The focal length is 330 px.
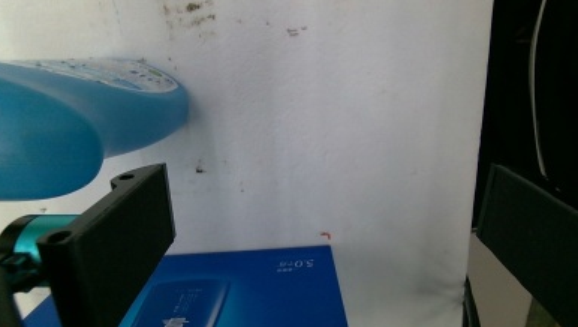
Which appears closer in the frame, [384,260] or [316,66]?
[316,66]

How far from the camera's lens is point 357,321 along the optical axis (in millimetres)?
355

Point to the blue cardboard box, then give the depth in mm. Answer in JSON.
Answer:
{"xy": [279, 288], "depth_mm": 266}

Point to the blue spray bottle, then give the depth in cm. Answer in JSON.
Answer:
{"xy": [60, 131], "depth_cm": 13.1}

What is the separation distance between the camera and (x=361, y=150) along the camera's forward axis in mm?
296

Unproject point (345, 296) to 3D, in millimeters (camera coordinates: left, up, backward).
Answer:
(-60, -142, -344)

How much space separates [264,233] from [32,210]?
0.723 feet

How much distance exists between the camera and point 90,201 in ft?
1.013

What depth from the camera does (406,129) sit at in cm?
29.1

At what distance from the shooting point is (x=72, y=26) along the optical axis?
10.31 inches

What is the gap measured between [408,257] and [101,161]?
294 millimetres

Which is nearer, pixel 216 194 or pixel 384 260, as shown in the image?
pixel 216 194

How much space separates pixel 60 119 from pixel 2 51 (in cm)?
20.8

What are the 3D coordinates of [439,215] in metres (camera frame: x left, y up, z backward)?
(-0.149, -0.051, -0.317)

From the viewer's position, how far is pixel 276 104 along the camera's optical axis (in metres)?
0.283

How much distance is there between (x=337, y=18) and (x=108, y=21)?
0.183 m

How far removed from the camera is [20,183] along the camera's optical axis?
0.423 ft

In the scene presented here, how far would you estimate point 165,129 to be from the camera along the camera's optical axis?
0.760 feet

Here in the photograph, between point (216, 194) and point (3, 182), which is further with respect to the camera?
point (216, 194)
